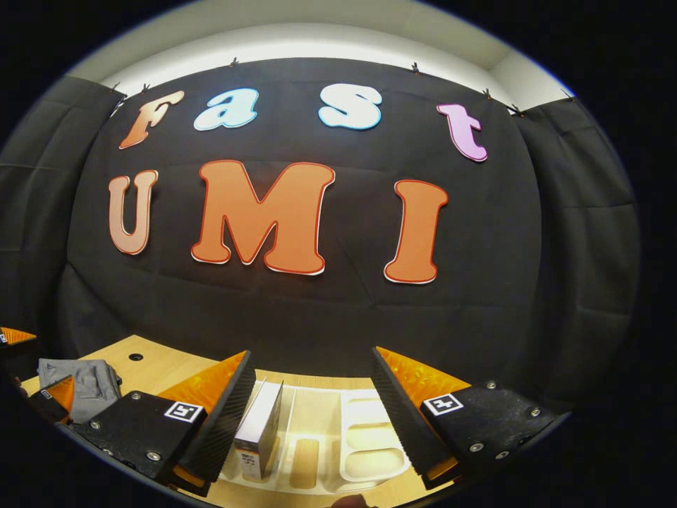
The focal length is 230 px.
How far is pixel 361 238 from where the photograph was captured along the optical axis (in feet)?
1.839

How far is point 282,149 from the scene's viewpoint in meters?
0.525

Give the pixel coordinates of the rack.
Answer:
[366,451]

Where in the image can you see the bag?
[83,384]

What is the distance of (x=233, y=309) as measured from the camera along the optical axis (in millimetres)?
568

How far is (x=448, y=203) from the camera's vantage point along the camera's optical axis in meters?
0.577

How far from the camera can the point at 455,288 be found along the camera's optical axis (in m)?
0.606

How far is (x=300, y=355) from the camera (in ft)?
1.972

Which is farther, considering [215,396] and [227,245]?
[227,245]

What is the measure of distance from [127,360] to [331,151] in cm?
97.9

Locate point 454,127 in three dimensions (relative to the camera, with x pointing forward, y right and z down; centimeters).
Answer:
(56.9, 40.5, -46.9)

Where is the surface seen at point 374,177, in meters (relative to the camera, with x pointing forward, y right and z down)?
(0.548, 0.098, -0.220)

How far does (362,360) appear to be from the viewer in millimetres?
613

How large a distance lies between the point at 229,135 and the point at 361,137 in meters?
0.371

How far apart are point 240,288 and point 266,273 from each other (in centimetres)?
9.4

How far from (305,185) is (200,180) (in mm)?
297

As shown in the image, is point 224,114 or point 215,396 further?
point 224,114

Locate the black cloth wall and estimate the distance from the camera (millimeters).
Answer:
(302, 310), 578 millimeters

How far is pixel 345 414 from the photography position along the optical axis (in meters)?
0.268

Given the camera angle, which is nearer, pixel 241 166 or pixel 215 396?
pixel 215 396
